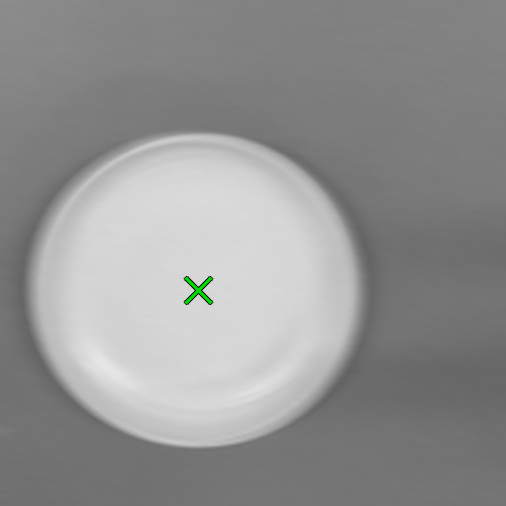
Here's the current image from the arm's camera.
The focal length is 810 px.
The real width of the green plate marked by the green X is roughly 20.3 cm.
